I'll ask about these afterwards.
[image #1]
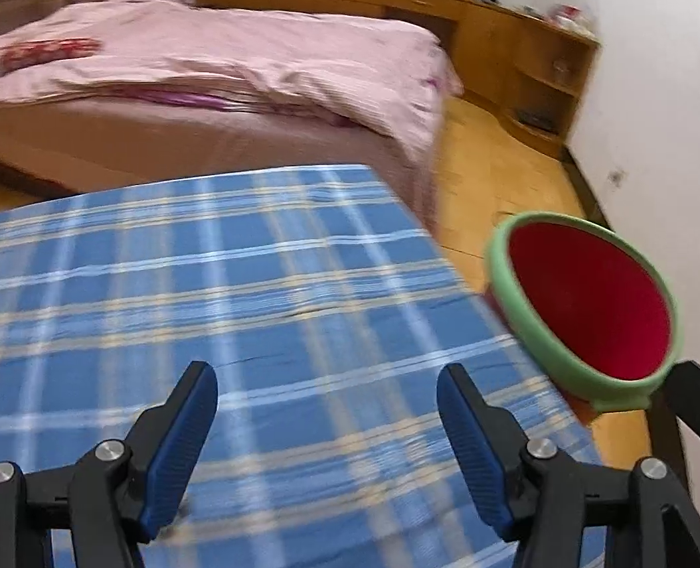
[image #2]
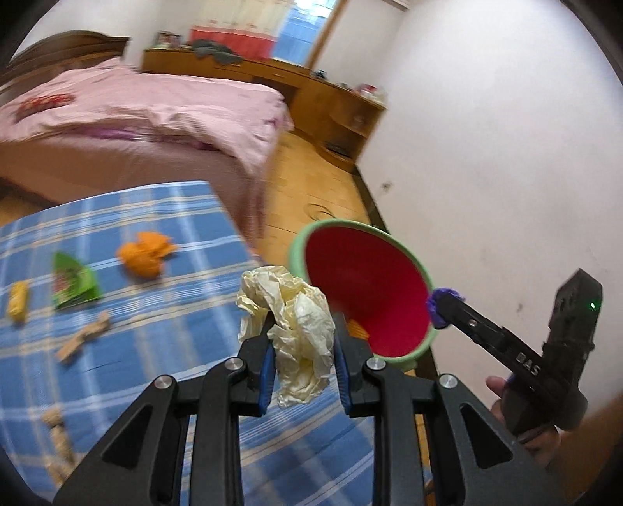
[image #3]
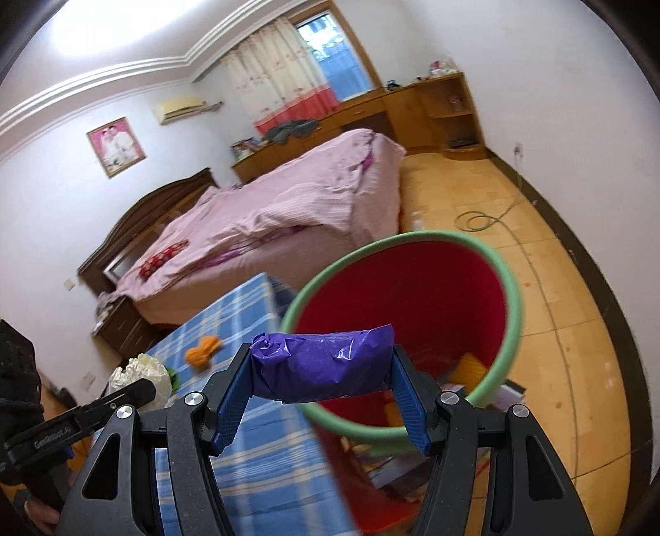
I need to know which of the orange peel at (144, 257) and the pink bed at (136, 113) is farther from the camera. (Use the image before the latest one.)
The pink bed

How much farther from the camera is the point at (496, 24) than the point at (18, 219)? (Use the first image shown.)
1979 millimetres

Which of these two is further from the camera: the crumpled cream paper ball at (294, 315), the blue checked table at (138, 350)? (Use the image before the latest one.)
The blue checked table

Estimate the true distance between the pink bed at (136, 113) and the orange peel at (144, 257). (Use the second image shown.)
777 millimetres

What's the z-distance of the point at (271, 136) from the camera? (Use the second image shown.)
935 millimetres

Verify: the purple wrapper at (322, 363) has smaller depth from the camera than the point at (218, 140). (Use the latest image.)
Yes

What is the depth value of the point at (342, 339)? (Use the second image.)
91 millimetres

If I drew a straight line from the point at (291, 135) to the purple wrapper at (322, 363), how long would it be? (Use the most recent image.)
3344 millimetres

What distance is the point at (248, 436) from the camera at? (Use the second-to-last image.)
151 millimetres

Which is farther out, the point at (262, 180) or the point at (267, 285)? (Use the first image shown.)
The point at (262, 180)

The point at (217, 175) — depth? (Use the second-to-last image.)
694 millimetres

